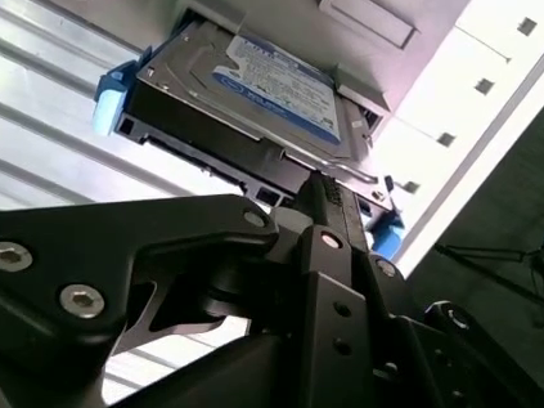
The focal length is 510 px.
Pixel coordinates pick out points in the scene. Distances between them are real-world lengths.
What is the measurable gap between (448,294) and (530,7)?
1.18 meters

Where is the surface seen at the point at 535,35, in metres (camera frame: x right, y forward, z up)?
(0.157, 0.304, 0.100)

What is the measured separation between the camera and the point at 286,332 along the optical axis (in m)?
0.10

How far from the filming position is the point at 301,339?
0.272 ft

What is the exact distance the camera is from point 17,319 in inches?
2.71

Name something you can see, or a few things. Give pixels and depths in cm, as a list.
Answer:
- blue-and-white label (288,88): 24.0 cm

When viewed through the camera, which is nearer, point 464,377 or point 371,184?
point 464,377

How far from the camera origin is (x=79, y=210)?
0.09 meters

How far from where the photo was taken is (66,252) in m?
0.08

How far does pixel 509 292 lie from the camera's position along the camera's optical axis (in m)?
1.36

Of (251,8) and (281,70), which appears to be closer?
(281,70)

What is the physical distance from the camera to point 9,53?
323 mm

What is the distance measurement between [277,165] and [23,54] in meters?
0.22

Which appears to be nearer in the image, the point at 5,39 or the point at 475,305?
the point at 5,39

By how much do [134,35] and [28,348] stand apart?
273mm

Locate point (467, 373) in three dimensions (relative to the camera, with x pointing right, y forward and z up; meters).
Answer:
(0.035, 0.088, -0.030)

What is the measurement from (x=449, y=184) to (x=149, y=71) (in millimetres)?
241

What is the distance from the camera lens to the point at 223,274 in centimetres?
11.0
